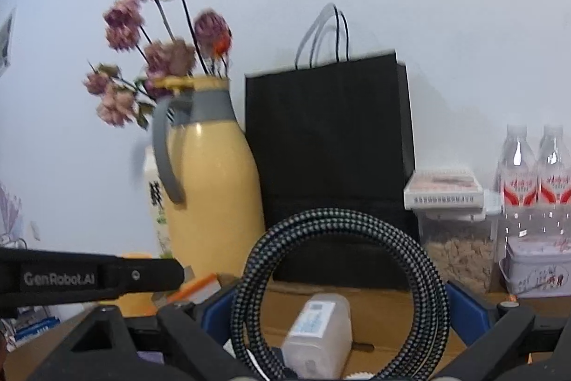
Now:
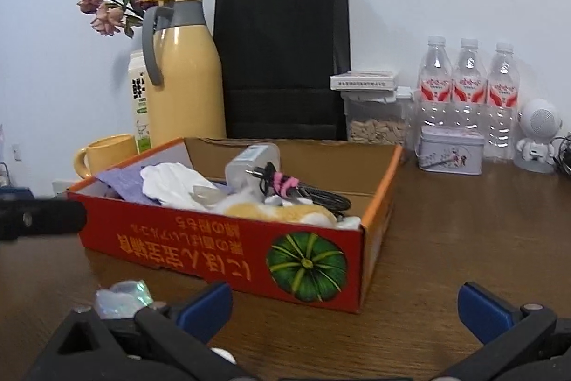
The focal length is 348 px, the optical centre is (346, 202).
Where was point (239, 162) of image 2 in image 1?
[302, 339]
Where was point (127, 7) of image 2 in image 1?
[140, 90]
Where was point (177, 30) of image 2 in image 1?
[199, 127]
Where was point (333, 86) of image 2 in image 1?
[408, 204]
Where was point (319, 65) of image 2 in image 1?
[382, 170]
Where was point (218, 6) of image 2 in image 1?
[249, 94]
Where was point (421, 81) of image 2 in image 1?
[503, 182]
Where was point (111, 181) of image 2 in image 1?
hidden
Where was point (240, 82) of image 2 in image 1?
[282, 190]
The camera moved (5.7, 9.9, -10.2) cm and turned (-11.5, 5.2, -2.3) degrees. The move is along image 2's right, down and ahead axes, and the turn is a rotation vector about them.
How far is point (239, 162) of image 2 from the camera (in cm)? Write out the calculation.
In image 1: (302, 339)
Lens distortion: too large to triangulate
Estimated depth ≈ 38.0 cm
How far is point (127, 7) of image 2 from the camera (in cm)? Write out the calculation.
In image 1: (140, 90)
Lens distortion: too large to triangulate
Estimated depth ≈ 54.1 cm
